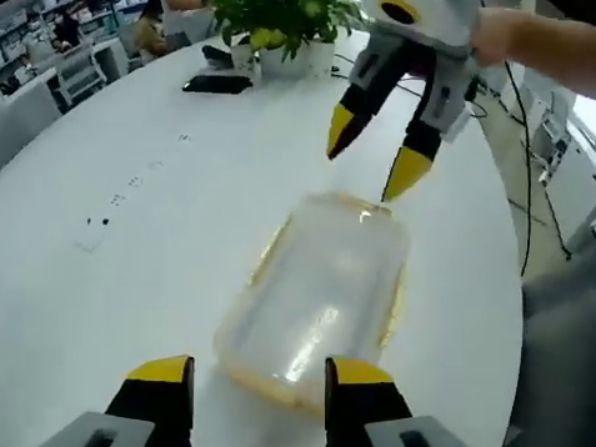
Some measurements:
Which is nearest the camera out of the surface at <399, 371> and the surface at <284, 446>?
surface at <284, 446>
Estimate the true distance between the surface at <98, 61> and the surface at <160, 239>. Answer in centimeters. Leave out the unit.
304.1
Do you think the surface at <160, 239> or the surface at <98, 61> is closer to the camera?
surface at <160, 239>
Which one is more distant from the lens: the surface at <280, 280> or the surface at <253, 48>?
surface at <253, 48>
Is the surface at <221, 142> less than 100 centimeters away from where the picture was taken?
yes
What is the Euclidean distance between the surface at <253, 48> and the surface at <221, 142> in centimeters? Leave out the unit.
25.1
